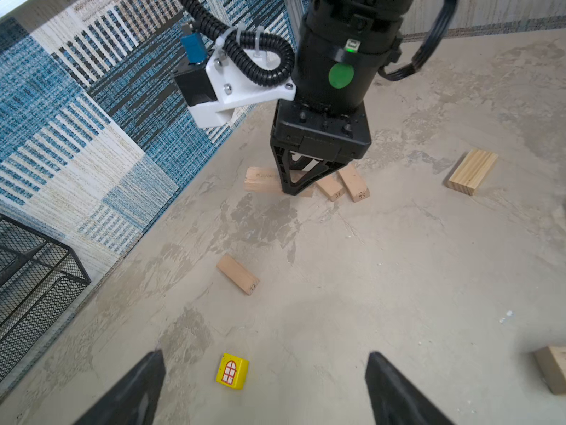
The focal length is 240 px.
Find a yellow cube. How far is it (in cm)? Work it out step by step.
Location: (231, 370)
Opposite edges: (219, 367), (246, 376)
Size in pixels = sqrt((246 - 219)**2 + (376 - 367)**2) = 28 px
Actual size ~ 3.4 cm
Distance = focal length * actual size / size in pixels = 240 * 3.4 / 28 = 29.1 cm
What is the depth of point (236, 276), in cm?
35.9
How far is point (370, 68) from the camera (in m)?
0.144
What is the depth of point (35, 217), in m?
0.430
